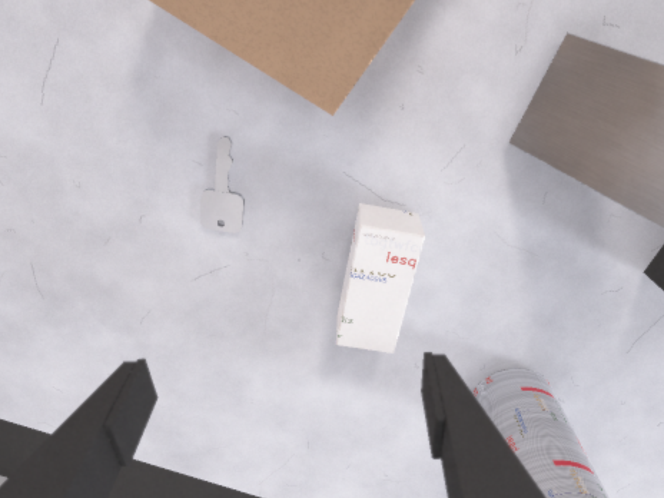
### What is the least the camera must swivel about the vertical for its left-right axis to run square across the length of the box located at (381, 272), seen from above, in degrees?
4°

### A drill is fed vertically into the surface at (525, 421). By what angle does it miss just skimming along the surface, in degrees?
0°

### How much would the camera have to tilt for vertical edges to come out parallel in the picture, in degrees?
65°

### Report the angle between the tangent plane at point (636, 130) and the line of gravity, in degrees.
36°

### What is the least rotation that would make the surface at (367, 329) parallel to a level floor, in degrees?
0°

